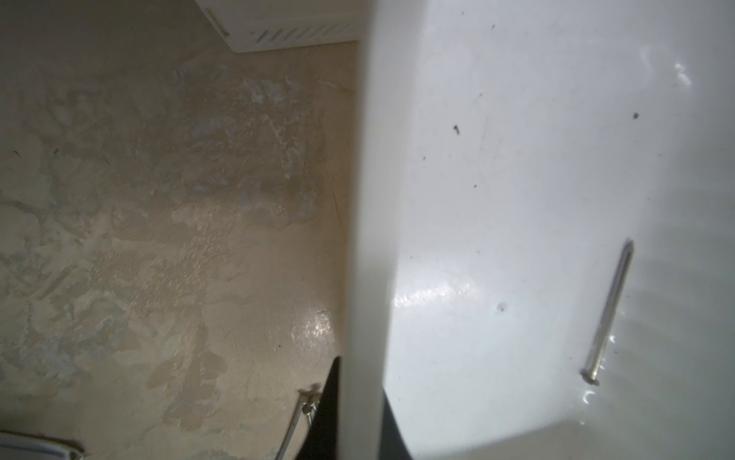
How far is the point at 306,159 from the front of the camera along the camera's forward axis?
0.146m

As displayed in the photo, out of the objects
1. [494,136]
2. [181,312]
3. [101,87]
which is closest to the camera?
[494,136]

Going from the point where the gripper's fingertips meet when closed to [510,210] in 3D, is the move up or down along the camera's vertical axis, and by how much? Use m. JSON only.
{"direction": "up", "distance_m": 0.056}

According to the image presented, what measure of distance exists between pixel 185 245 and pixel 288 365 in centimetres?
9.6

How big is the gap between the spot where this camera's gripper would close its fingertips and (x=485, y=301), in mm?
66

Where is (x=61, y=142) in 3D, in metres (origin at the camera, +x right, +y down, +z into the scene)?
(-0.147, -0.038, 0.126)

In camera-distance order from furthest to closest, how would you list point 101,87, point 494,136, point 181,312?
point 181,312 → point 101,87 → point 494,136

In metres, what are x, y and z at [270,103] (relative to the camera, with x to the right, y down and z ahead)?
(-0.047, -0.060, 0.137)

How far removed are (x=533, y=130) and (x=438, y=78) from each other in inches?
1.73

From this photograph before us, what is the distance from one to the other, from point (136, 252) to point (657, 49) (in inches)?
9.94

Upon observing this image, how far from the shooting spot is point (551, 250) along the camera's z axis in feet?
0.385

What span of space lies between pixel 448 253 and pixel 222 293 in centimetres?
13.1

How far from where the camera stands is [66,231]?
0.442 ft

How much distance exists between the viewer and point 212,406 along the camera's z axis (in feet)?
0.556

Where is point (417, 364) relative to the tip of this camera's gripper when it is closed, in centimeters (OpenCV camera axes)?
(2.9, 1.4, 3.1)

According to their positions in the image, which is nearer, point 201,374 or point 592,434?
point 592,434

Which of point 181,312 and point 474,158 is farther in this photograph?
point 181,312

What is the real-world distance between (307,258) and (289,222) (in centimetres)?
2.4

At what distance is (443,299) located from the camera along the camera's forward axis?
118mm

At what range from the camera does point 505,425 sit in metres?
0.141

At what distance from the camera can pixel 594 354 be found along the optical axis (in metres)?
0.130

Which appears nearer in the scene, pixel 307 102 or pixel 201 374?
pixel 307 102

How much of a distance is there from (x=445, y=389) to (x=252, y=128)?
16.3 centimetres

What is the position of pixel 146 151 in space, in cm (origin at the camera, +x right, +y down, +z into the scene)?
(-11.0, -3.5, 13.3)

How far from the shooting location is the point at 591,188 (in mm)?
111

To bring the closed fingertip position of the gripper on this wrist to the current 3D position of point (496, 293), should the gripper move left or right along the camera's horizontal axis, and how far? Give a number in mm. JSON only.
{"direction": "right", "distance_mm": 64}

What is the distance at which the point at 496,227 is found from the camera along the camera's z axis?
0.368ft
